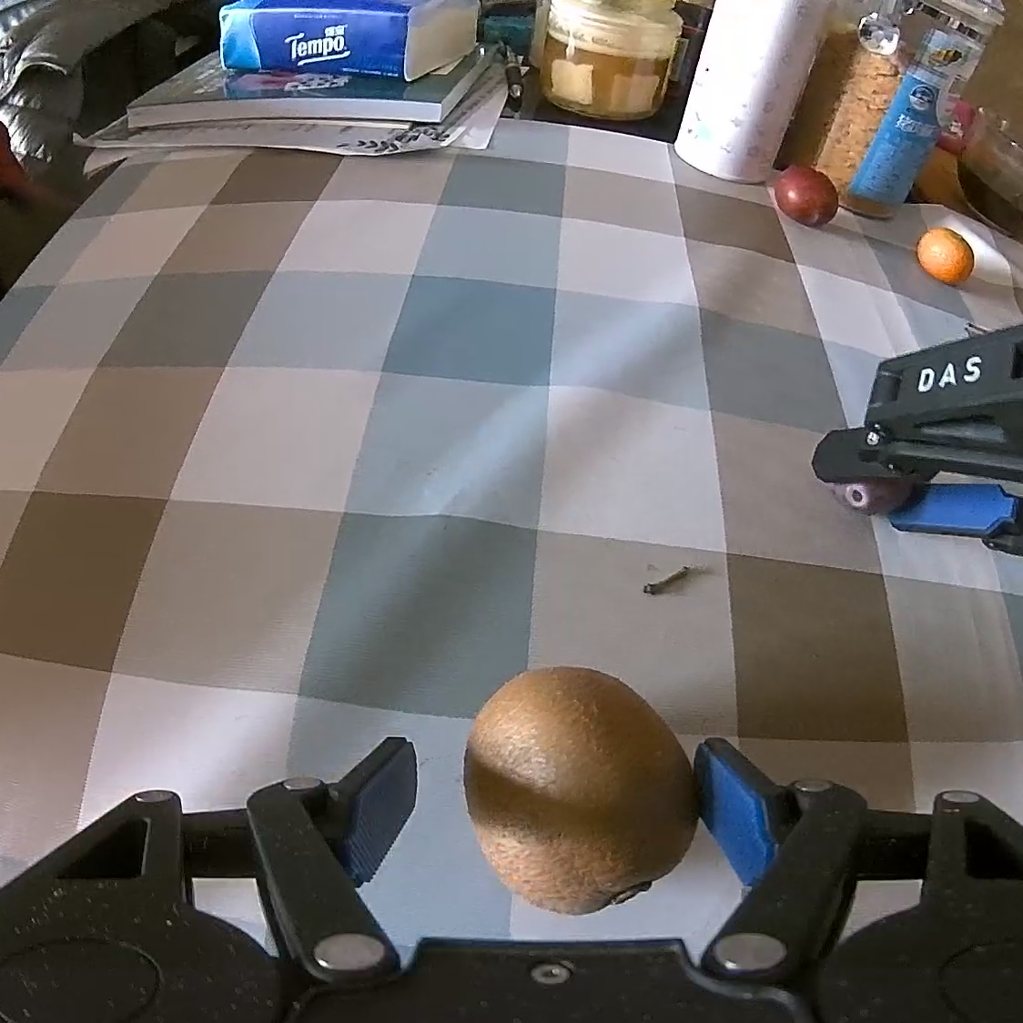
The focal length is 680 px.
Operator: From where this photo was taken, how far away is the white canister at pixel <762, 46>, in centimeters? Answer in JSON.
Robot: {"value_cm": 27.5}
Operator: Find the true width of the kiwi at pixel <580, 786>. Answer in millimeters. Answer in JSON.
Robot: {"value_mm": 44}
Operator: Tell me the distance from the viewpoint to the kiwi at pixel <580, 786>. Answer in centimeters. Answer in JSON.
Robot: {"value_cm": 12.0}
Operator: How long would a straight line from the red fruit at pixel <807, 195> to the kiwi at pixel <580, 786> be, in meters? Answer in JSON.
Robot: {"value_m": 0.362}
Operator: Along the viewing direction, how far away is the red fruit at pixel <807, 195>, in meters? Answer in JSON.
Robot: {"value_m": 0.323}
